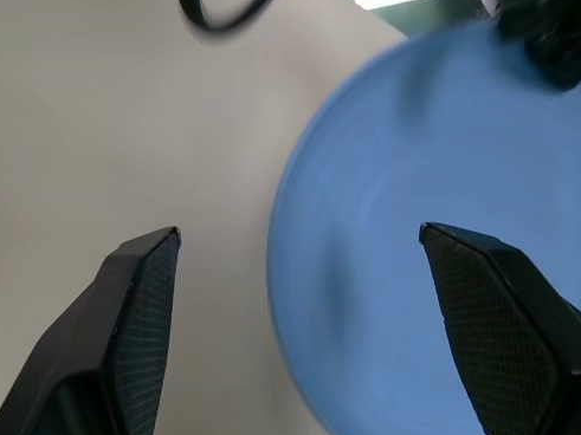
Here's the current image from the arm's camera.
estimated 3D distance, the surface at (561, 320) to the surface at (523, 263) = 0.013 meters
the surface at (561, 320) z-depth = 0.069 meters
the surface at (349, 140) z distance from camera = 0.161 meters
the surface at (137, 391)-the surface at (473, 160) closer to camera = the surface at (137, 391)
